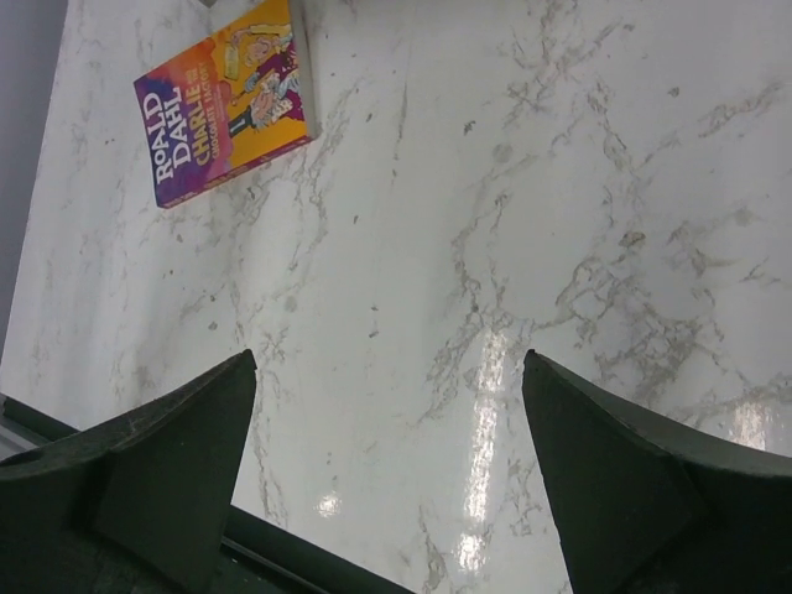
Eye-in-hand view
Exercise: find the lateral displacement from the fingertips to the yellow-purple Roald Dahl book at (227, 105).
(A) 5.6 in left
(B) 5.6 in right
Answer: A
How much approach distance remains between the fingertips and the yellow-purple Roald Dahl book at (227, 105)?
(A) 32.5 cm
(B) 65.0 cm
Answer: A
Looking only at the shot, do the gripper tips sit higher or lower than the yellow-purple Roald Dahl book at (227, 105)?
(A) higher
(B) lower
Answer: B
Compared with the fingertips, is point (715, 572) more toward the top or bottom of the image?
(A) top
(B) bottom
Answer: B
